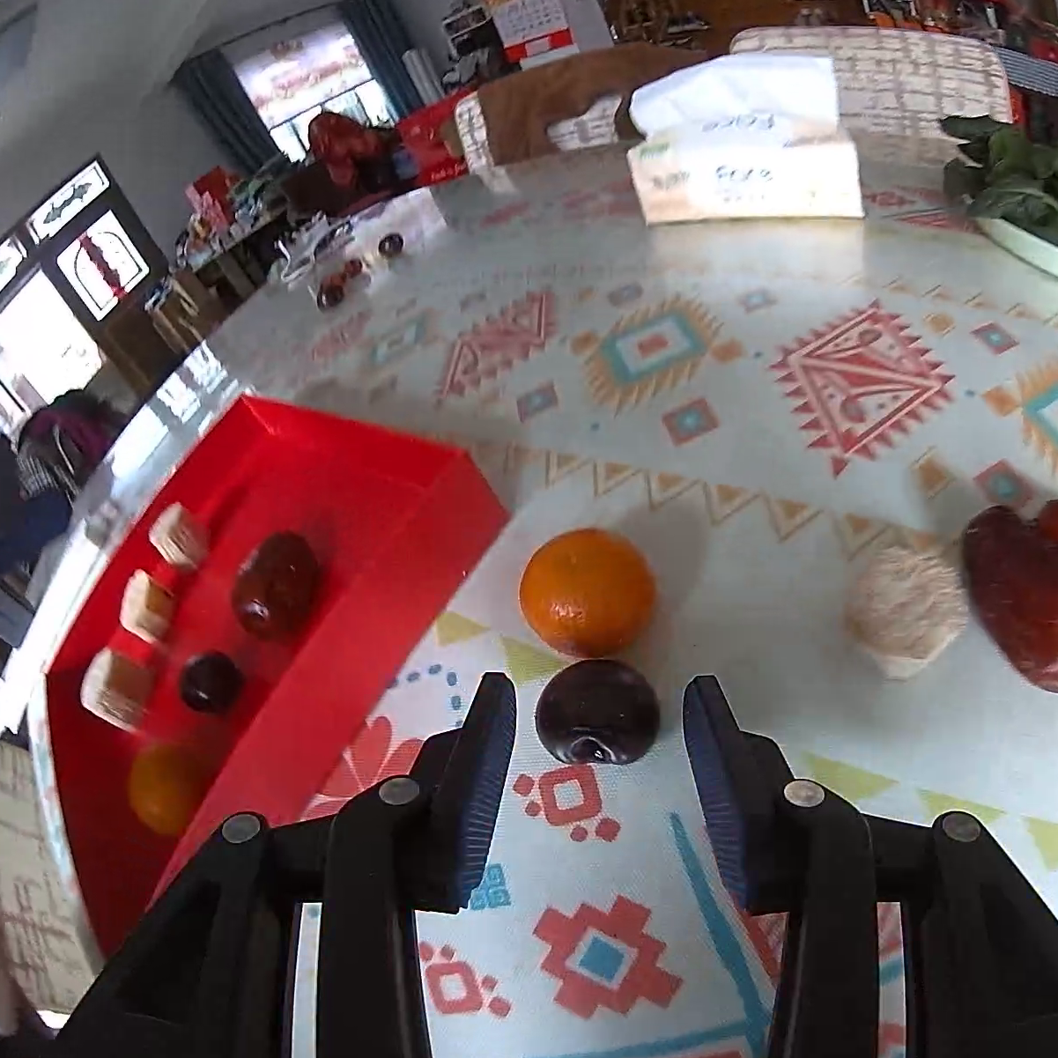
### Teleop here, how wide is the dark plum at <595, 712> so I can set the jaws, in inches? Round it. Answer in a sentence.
The width across the dark plum at <595, 712> works out to 1 inch.

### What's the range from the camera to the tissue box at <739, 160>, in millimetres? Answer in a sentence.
The estimated depth of the tissue box at <739, 160> from the camera is 247 millimetres.

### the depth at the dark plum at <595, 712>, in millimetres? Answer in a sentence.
The dark plum at <595, 712> is at a depth of 115 millimetres.

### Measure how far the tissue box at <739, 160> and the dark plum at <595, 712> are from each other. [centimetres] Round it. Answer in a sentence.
The direct distance between the tissue box at <739, 160> and the dark plum at <595, 712> works out to 30 centimetres.

